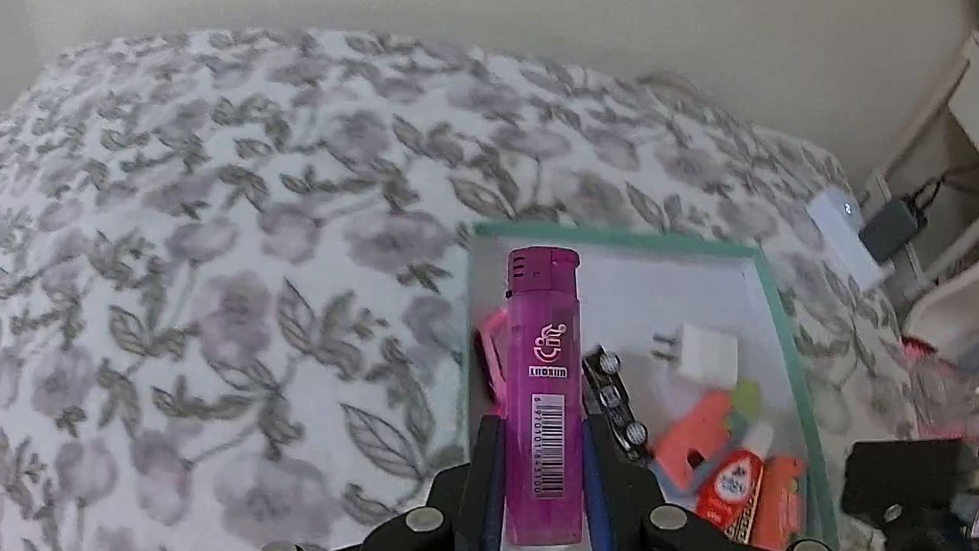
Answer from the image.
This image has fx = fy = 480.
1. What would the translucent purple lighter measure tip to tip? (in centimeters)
8.3 cm.
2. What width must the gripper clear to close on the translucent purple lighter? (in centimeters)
1.9 cm.
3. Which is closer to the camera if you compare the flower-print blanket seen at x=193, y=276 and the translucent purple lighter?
The translucent purple lighter.
